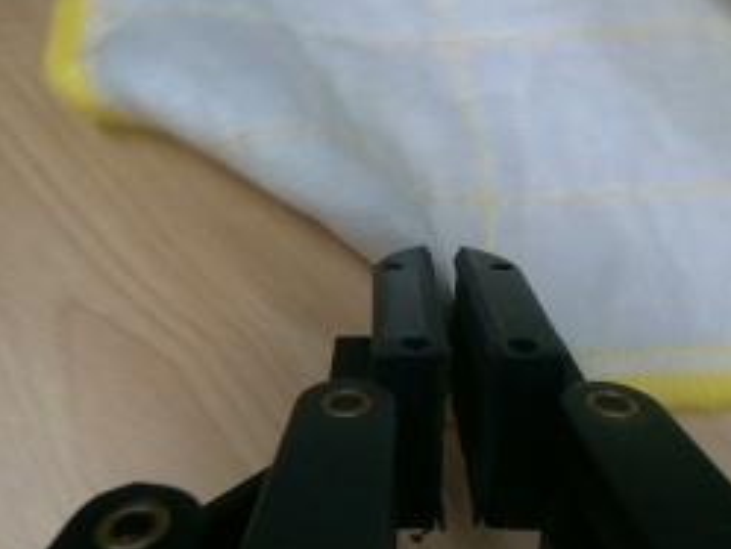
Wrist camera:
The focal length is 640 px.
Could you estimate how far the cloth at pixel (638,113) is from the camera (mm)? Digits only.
135
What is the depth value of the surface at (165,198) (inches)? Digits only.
5.0
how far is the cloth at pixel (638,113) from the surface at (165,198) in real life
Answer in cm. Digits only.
10.0
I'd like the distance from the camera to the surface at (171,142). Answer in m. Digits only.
0.130
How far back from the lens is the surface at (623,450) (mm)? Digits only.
63
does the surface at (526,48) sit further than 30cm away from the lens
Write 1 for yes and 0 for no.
0
